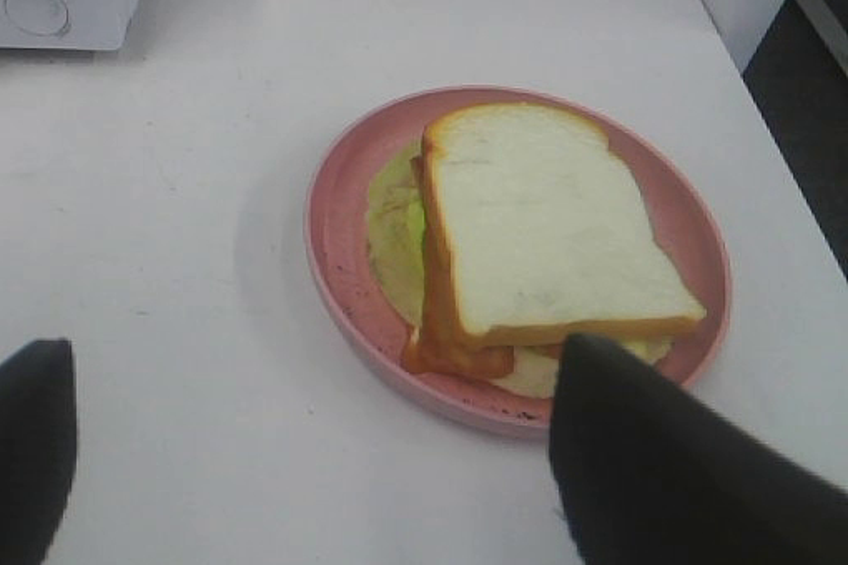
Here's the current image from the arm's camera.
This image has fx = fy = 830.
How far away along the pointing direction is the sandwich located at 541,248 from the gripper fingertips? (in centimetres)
It's 23.9 centimetres.

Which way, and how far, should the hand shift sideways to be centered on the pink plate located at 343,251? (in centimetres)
Something like 2.0 centimetres to the right.

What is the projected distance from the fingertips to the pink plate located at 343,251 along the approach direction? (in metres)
0.281 metres.

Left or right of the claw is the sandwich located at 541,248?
It's right for the sandwich located at 541,248.

